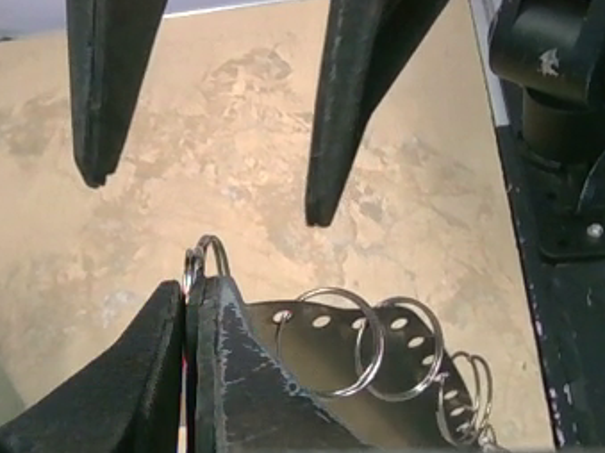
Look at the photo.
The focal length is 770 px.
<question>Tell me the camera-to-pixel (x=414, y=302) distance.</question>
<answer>51.4 centimetres</answer>
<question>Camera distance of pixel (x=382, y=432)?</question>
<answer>46.2 centimetres</answer>
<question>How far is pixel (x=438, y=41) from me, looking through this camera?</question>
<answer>67.5 centimetres</answer>
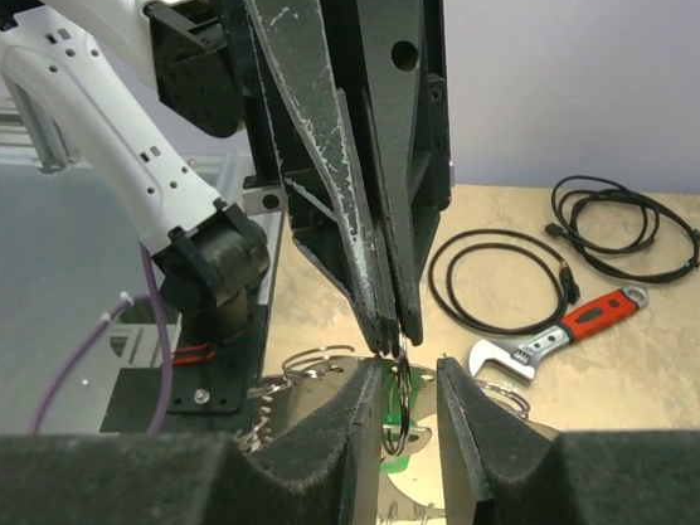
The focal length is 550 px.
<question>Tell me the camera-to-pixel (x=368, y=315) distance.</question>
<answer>14.0 centimetres</answer>
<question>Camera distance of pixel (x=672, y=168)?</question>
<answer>76.9 centimetres</answer>
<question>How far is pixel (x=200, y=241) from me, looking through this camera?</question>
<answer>47.0 centimetres</answer>
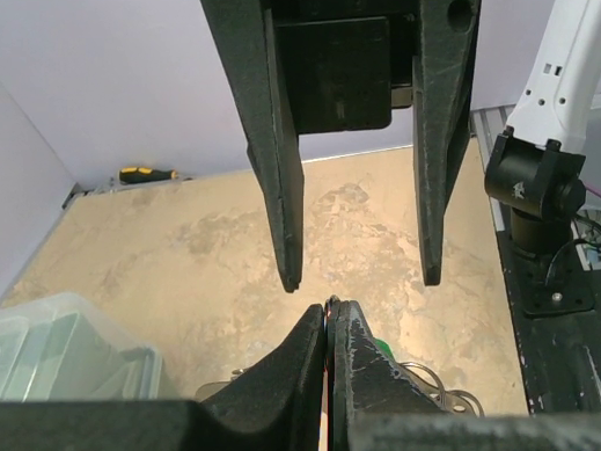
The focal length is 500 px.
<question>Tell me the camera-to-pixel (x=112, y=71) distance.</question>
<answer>82.2 centimetres</answer>
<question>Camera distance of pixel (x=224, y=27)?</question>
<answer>14.6 centimetres</answer>
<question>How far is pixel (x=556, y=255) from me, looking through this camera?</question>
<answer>49.5 centimetres</answer>
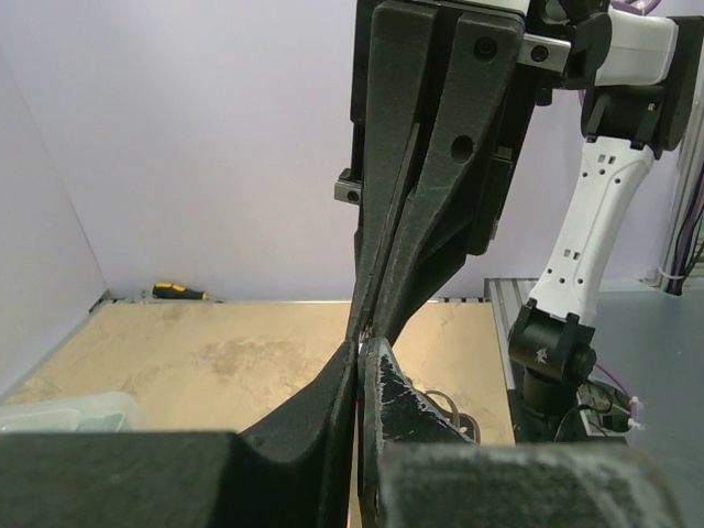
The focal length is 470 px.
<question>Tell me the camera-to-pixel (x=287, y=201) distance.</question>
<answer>81.9 centimetres</answer>
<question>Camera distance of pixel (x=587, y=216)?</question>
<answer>47.4 centimetres</answer>
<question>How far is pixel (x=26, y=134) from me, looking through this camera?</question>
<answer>79.8 centimetres</answer>
